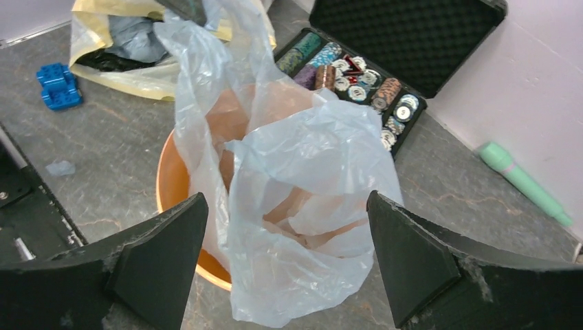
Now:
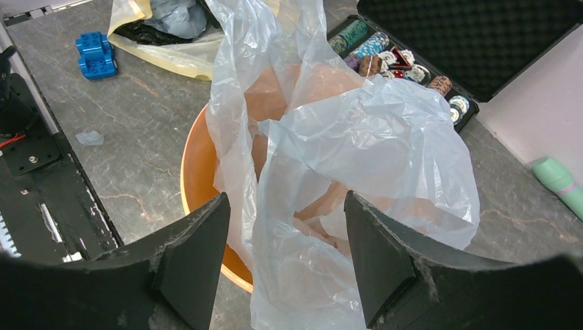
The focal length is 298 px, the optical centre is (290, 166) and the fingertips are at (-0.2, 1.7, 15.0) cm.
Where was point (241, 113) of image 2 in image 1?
[205, 134]
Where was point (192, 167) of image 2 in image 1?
[167, 185]
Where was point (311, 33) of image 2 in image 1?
[261, 57]
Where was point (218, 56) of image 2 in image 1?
[178, 87]
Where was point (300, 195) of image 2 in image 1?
[265, 200]
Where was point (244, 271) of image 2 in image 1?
[223, 273]
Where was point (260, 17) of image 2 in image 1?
[211, 48]
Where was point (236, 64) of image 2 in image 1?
[194, 92]
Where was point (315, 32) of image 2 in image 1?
[263, 56]
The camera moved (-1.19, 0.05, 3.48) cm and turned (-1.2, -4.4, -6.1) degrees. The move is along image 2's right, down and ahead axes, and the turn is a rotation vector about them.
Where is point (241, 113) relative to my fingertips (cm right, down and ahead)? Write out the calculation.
In image 1: (205, 134)
Lens distortion: small
Corrected for the turn = (205, 134) rotated by (1.2, 4.4, 6.1) degrees = (233, 121)
Shift in x = 233 - 241 = -8 px, too small to triangulate
Depth: about 23.2 cm
Right of the camera = (x - centre x) * depth / focal length = (241 - 290) * 23.2 / 298 = -3.8 cm
Down from the camera = (y - centre y) * depth / focal length = (113 - 166) * 23.2 / 298 = -4.1 cm
Offset = (right, down, depth) - fingertips = (-3.8, -4.1, 23.2) - (-0.2, 1.7, 15.0) = (-3.6, -5.8, 8.2) cm
Between the fingers? no
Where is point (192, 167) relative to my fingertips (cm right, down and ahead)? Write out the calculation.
In image 1: (167, 185)
Lens distortion: small
Corrected for the turn = (167, 185) rotated by (1.2, 4.4, 6.1) degrees = (192, 167)
Shift in x = 192 - 192 = 0 px, too small to triangulate
Depth: about 27.4 cm
Right of the camera = (x - centre x) * depth / focal length = (192 - 290) * 27.4 / 298 = -9.0 cm
Down from the camera = (y - centre y) * depth / focal length = (167 - 166) * 27.4 / 298 = 0.1 cm
Offset = (right, down, depth) - fingertips = (-9.0, 0.1, 27.4) - (-0.2, 1.7, 15.0) = (-8.8, -1.6, 12.4) cm
Between the fingers? no
